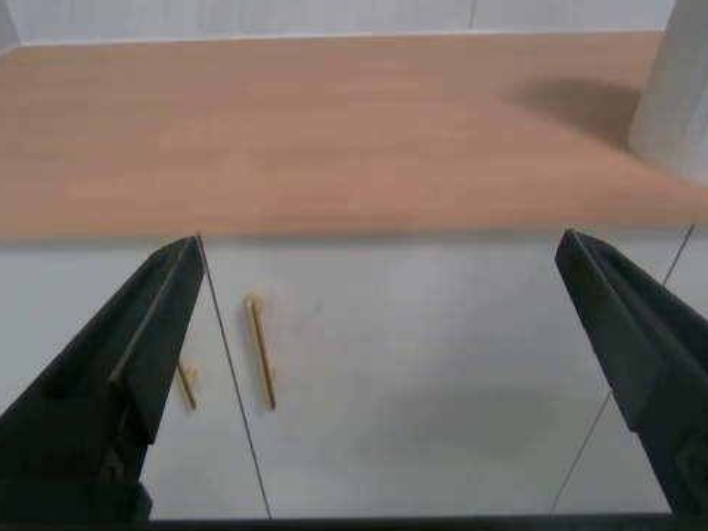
When the spot at (525,43) and the spot at (15,123) are compared by distance to the camera, the closer is the spot at (15,123).
From the lens, the spot at (272,65) is about 0.675 m away.
The segment joining the spot at (272,65) and the spot at (525,43) has a length of 0.406 m.
